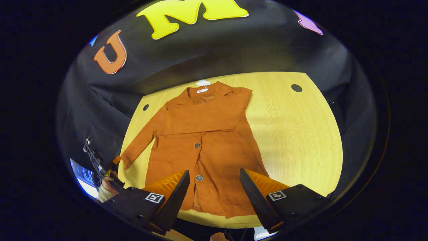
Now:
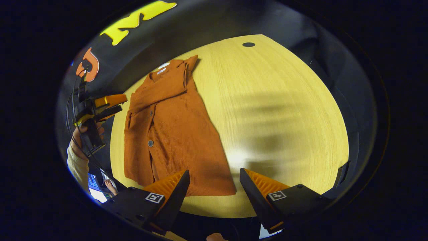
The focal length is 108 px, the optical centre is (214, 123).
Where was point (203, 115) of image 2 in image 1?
[259, 162]
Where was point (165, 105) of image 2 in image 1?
[216, 140]
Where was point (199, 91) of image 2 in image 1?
[254, 135]
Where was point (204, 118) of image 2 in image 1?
[259, 164]
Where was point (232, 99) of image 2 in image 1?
[282, 151]
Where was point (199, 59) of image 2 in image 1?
[252, 95]
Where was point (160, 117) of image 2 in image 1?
[210, 152]
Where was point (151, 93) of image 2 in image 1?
[195, 119]
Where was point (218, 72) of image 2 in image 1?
[272, 118]
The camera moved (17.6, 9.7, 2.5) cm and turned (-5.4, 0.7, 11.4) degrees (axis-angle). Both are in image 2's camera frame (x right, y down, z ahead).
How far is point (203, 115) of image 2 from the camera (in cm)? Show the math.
In image 1: (259, 162)
Lens distortion: too large to triangulate
Depth by eye ≈ 26.6 cm
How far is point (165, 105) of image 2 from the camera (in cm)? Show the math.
In image 1: (216, 140)
Lens distortion: too large to triangulate
Depth by eye ≈ 33.0 cm
